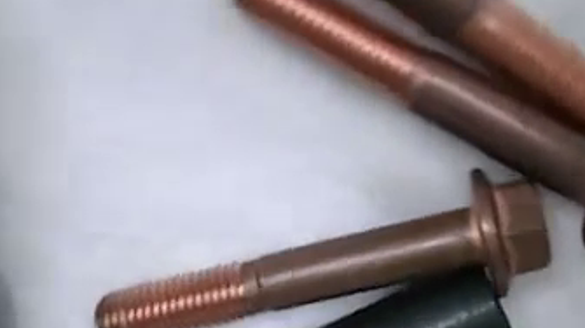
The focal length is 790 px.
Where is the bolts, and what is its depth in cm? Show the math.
Location: (320, 271)
Edge pixels: (131, 286), (544, 215)
Apparent span = sqrt((544 - 131)^2 + (286 - 215)^2) = 419 px
Physical span: about 7.8 cm
Distance = focal length * physical span / apparent span = 790 * 7.8 / 419 = 14.7 cm
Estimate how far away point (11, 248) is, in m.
0.149
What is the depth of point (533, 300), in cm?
15.2
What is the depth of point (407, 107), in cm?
13.6
